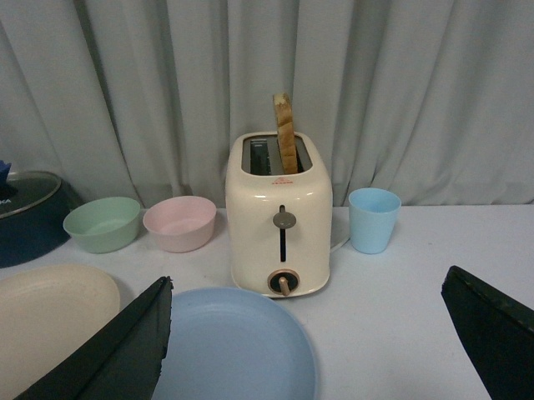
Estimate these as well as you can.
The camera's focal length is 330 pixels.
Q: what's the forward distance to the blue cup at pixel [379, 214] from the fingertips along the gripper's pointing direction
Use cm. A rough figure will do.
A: 32 centimetres.
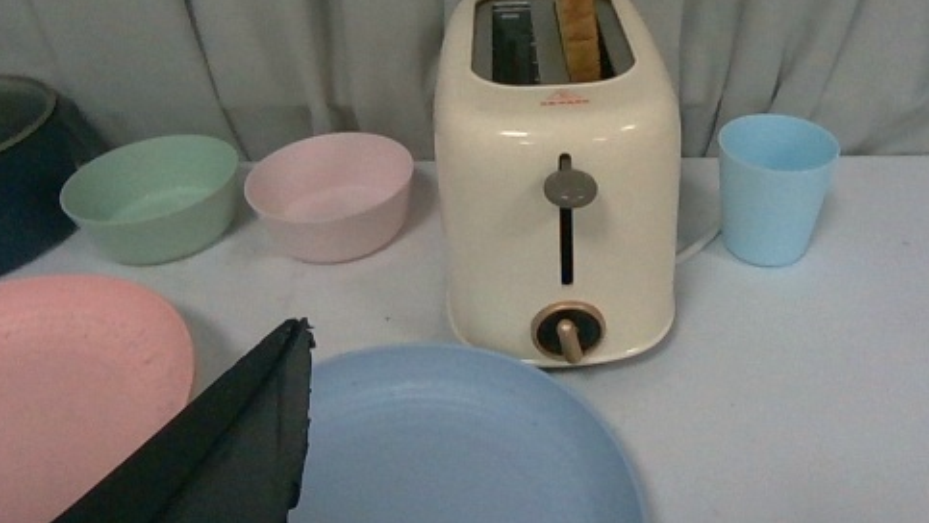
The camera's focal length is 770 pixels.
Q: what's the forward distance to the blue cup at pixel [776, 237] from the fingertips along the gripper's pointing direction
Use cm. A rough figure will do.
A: 32 centimetres.
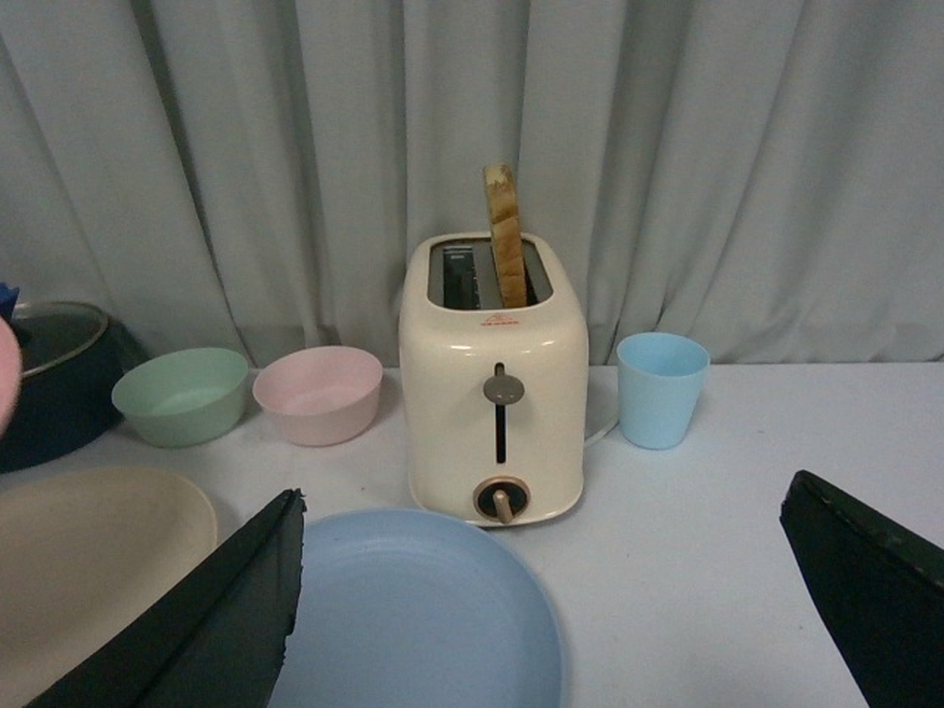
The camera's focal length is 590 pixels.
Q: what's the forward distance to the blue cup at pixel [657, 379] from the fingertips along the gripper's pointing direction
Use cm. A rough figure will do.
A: 32 centimetres.
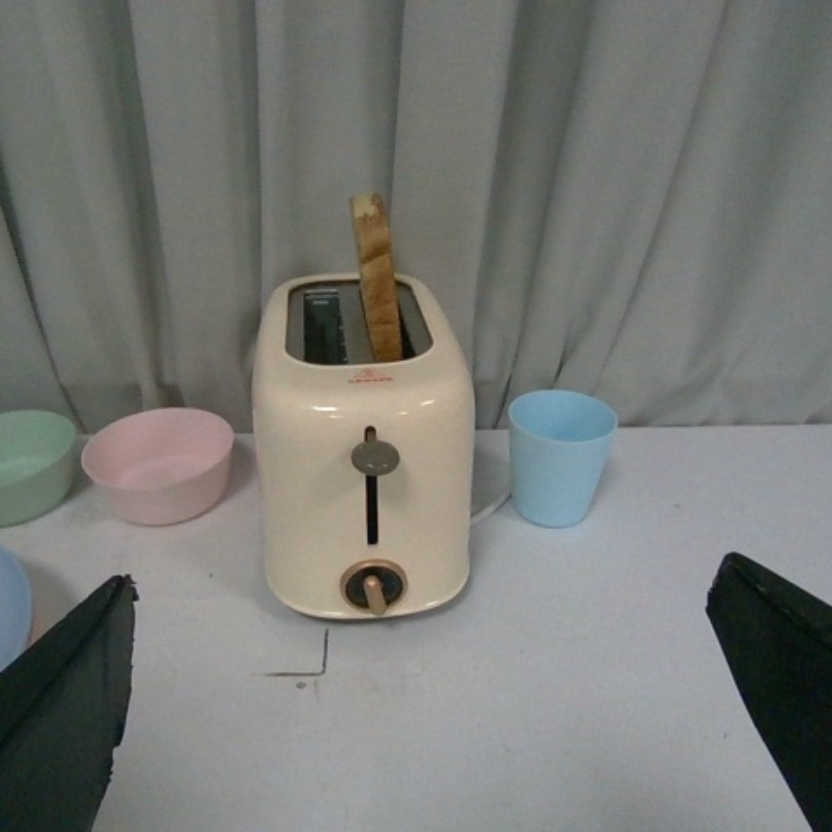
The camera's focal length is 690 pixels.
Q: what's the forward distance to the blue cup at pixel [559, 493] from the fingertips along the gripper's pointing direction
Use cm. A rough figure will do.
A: 32 centimetres.
